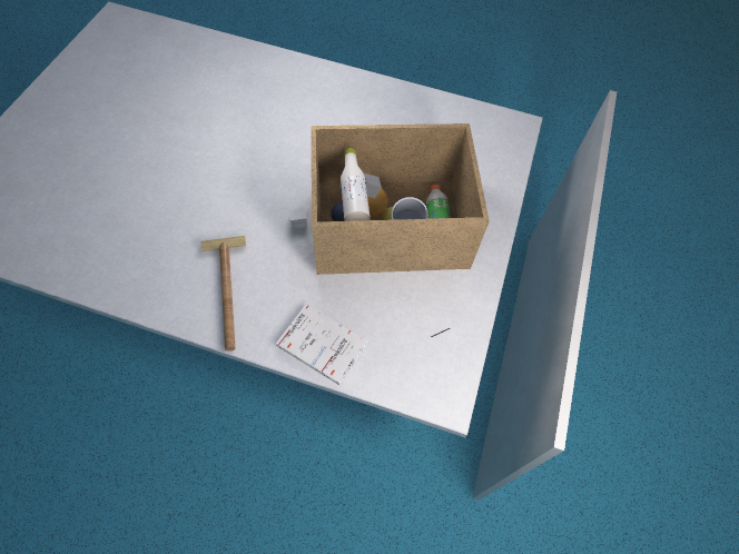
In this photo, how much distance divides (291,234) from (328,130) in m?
0.291

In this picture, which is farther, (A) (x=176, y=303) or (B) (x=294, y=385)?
(B) (x=294, y=385)

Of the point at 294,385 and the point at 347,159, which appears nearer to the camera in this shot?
the point at 347,159

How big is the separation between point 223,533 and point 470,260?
113.8cm

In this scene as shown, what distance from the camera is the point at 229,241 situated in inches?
55.33

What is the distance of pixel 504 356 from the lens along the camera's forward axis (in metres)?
1.985

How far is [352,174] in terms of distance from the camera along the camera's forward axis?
1.305 metres

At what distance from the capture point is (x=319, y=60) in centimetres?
177.8

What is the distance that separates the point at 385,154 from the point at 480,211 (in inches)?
12.95

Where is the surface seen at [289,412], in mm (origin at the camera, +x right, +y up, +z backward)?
(-273, -464, -1889)

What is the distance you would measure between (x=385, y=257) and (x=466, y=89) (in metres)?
1.658

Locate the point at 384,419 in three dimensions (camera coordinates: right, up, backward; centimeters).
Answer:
(5.2, -49.2, -188.6)

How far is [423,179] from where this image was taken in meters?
1.540

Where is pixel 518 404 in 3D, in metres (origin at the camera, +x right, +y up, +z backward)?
(0.412, -0.353, -1.509)

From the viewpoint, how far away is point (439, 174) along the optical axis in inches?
59.91

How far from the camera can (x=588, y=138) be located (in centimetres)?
165.4

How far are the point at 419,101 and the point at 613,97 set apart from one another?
22.45 inches

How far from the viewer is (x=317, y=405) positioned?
74.91 inches

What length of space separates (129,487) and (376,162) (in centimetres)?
128.4

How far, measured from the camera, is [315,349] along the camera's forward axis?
128.1 cm
